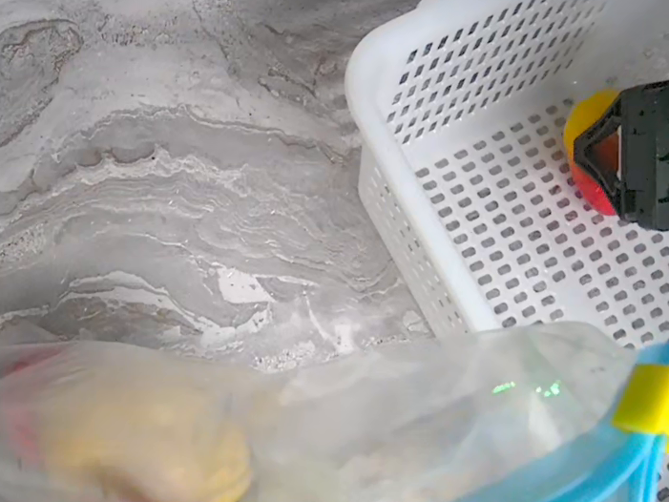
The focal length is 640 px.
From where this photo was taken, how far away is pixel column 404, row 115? 15.9 inches
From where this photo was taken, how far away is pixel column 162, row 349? 14.0 inches
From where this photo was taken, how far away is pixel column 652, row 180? 14.2 inches
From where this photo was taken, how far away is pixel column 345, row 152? 17.3 inches
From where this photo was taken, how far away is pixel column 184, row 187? 15.6 inches
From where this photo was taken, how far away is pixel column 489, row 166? 18.2 inches
